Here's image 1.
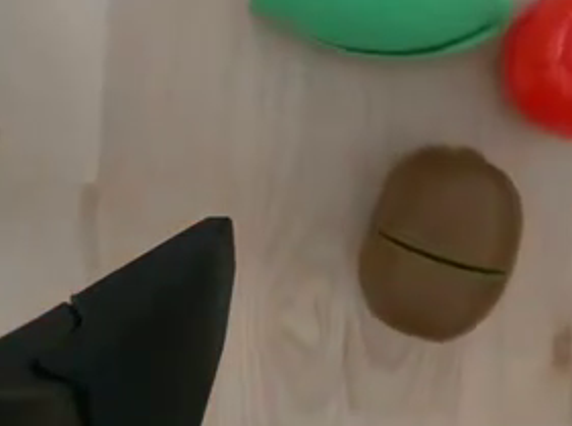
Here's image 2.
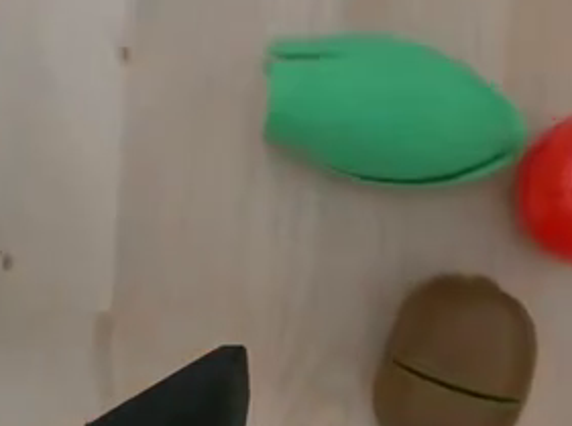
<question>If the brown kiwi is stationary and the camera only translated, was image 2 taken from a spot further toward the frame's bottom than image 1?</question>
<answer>no</answer>
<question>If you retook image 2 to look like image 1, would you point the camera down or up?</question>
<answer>down</answer>
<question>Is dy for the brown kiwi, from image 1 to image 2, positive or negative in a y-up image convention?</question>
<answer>negative</answer>
